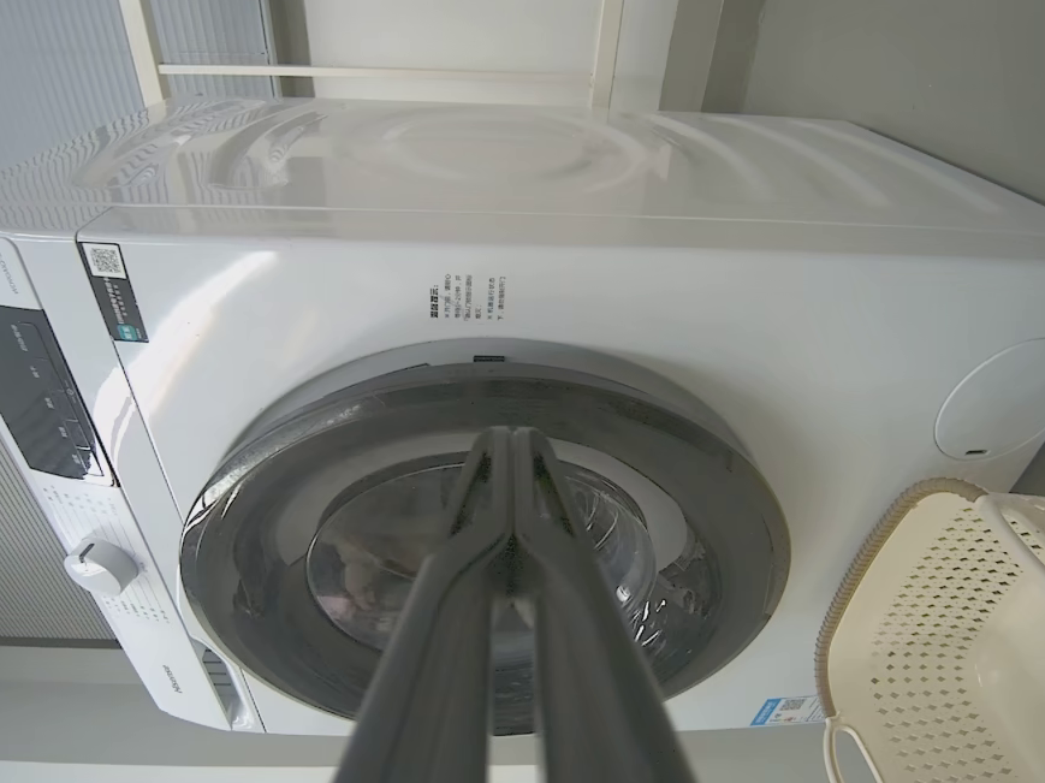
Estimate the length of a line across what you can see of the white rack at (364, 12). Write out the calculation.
Physical span ≈ 80.1 cm
Endpoints: (122, 12), (622, 12)
Span in the image = 622 - 122 = 500 px
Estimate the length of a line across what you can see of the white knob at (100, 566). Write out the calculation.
Physical span ≈ 5.2 cm
Endpoints: (78, 544), (123, 589)
Span in the image = √((123 - 78)² + (589 - 544)²) = 64 px
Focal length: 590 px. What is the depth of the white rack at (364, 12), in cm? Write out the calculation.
Depth = focal length · physical span / span in the image = 590 · 80.1 / 500 = 94.5 cm
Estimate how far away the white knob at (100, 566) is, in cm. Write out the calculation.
Depth = focal length · physical span / span in the image = 590 · 5.2 / 64 = 47.9 cm
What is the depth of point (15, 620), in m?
1.70
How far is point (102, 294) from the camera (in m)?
0.35
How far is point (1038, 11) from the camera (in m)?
0.46
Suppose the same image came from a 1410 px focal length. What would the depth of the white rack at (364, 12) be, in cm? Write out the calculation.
Depth = focal length · physical span / span in the image = 1410 · 80.1 / 500 = 225.9 cm
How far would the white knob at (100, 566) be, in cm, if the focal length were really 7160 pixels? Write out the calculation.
Depth = focal length · physical span / span in the image = 7160 · 5.2 / 64 = 581.8 cm
